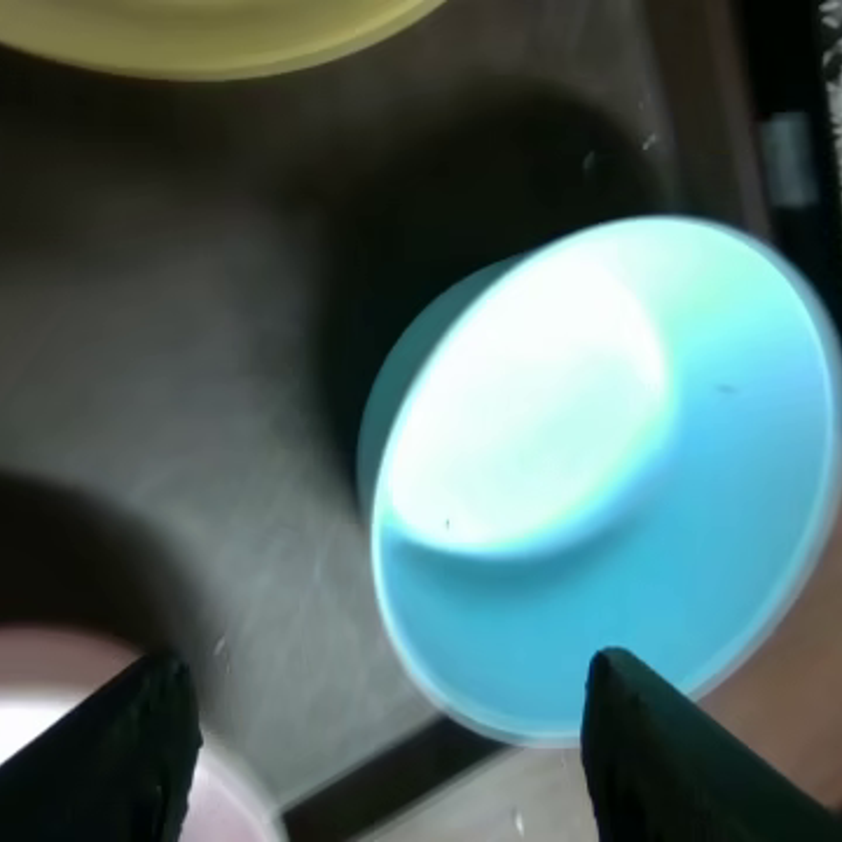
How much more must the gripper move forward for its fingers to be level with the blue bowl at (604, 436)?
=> About 11.4 centimetres.
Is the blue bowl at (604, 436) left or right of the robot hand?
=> Should be right.
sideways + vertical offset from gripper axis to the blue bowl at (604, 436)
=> Go 6.2 centimetres right and 2.2 centimetres down.
